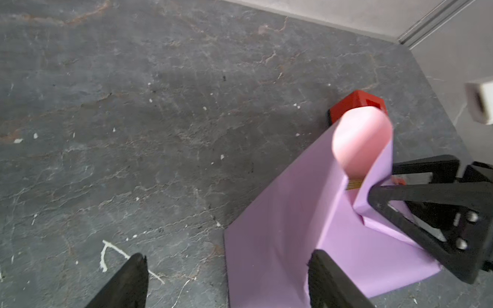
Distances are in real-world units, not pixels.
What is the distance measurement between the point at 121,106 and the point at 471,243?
1.118 ft

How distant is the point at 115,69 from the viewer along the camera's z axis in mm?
299

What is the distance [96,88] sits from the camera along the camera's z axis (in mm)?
281

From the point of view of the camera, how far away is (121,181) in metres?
0.261

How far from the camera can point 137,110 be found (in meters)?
0.294

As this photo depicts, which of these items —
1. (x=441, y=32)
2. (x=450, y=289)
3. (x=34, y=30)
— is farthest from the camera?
(x=441, y=32)

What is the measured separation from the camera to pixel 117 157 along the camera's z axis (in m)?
0.266

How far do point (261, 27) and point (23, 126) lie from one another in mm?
395

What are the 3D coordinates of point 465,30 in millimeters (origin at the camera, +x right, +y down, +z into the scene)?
(546, -292, 636)

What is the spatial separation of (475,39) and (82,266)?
88.7 centimetres

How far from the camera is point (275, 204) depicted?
0.199 meters

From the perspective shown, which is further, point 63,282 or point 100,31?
point 100,31

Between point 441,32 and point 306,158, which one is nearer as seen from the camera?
point 306,158

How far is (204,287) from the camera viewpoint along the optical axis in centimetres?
26.5

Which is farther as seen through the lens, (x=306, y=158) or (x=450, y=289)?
(x=450, y=289)

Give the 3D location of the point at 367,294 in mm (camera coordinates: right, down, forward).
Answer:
(82, 88, 188)

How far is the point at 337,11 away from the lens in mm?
582

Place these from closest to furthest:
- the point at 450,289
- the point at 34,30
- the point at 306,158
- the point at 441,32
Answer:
the point at 306,158
the point at 34,30
the point at 450,289
the point at 441,32

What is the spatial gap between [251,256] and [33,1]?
0.384m

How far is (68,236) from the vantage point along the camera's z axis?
22.6cm

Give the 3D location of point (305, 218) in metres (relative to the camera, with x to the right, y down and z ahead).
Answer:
(0.034, 0.034, 0.154)

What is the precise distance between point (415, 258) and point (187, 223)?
0.674 ft

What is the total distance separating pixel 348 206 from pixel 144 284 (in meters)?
0.171
